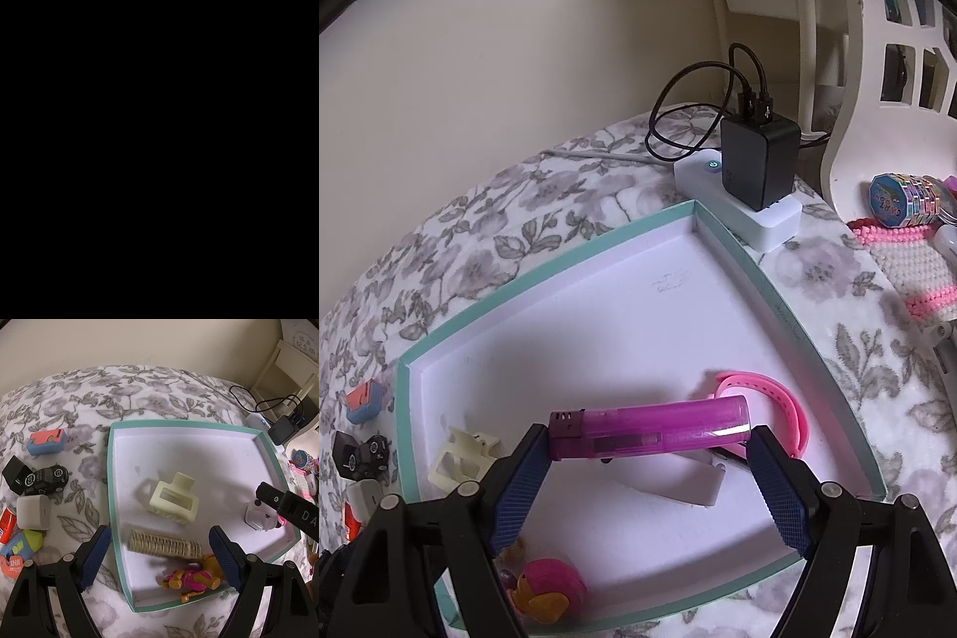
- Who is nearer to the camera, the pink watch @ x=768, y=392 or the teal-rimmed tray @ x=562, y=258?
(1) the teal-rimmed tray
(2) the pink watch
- 2
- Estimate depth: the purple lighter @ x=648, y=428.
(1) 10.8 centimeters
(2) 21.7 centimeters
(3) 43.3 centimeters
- 1
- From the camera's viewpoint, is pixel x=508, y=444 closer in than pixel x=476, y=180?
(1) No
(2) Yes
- 2
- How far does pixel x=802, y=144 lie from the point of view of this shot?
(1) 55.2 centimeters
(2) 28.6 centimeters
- 2
